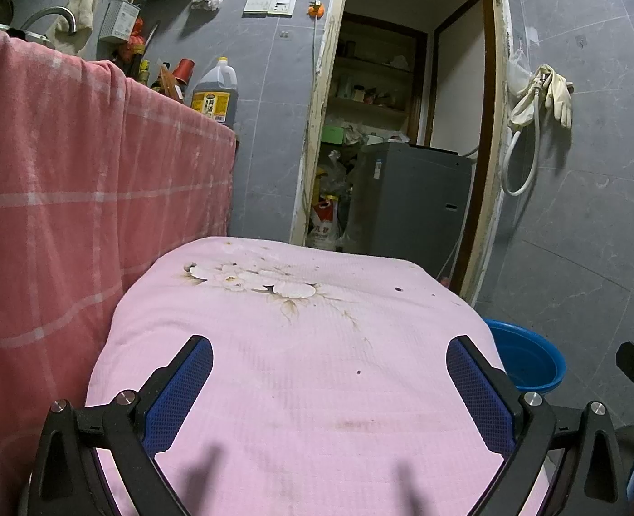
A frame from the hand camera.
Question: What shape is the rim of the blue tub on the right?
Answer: Round

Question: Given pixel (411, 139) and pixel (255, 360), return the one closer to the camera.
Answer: pixel (255, 360)

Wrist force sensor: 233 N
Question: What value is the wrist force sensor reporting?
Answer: The wrist force sensor reports 233 N.

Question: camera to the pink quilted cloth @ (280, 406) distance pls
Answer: 16.9 centimetres

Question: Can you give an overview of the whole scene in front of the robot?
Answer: A surface draped in pale pink fabric with a floral design fills the foreground, with a gripper's two jaws reaching over it and a reddish checked cloth hanging at the left. Behind it are grey tiled walls and an open doorway showing shelves and a large grey box-like object. Gloves and a pale hose hang on the wall to the right, above a blue tub.

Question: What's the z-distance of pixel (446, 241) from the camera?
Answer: 132.8 centimetres

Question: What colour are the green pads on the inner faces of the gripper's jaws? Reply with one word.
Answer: Blue

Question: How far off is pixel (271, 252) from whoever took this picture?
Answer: 47.7 centimetres

